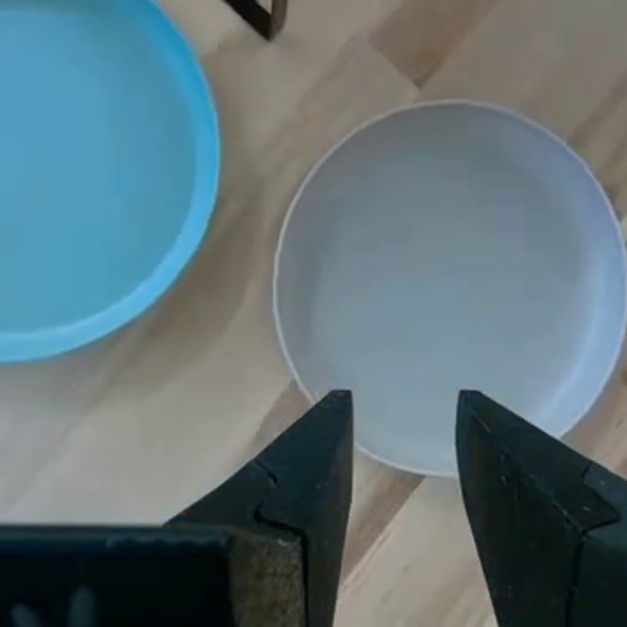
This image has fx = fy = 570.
Are my finger tips less than 50cm off from the light blue plate @ (x=11, y=147)? Reply YES or NO.

YES.

In the approach direction, what's the distance between the fingertips and the white plate @ (x=451, y=286) (centimetres)?

Approx. 19.2cm.

How far to the side of the end effector does the white plate @ (x=451, y=286) lie (centimetres)?

Right: 3.8cm.

